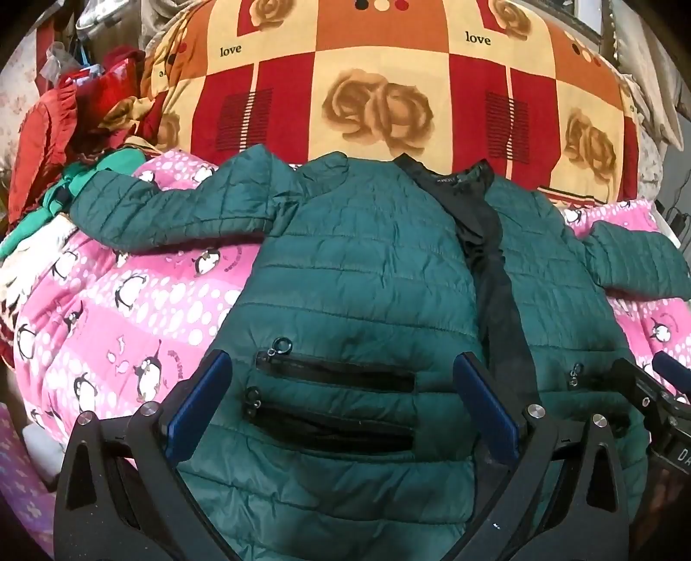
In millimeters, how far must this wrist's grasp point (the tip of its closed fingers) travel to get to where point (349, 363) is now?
54

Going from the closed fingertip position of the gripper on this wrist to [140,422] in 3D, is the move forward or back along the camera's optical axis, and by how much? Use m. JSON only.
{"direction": "back", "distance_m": 0.075}

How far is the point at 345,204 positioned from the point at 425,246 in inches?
4.07

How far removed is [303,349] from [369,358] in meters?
0.047

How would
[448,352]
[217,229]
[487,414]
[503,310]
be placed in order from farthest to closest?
[217,229], [503,310], [448,352], [487,414]

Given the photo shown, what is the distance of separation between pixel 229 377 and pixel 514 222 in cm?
40.5

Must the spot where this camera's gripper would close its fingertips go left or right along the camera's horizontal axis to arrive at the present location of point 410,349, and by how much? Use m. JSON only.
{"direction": "right", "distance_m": 0.050}

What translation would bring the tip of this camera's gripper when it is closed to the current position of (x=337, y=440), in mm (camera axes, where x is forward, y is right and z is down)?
(13, -2, 63)

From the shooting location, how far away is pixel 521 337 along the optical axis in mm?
192

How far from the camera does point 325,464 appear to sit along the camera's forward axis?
0.442 ft

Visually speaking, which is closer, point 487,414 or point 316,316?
point 487,414

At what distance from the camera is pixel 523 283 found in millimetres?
238

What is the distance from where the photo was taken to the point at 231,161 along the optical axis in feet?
1.007

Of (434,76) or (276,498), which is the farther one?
(434,76)

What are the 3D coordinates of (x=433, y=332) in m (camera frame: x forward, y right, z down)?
(0.196, 0.071, 0.039)

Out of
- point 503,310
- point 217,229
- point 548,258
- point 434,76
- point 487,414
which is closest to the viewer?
point 487,414

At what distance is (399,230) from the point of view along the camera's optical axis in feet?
0.908

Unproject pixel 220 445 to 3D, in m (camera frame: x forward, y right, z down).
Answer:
(0.139, -0.080, 0.107)

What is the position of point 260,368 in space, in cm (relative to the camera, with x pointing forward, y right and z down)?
(17.6, -5.8, 6.1)

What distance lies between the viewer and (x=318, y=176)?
1.193 feet

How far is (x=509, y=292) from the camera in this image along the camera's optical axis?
0.226 metres

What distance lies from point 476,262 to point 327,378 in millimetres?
192

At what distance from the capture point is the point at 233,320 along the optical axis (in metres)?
0.199

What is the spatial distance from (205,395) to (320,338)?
116 mm

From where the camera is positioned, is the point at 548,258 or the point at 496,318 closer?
the point at 496,318

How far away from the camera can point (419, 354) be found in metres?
0.183

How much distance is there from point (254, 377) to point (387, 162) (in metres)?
0.379
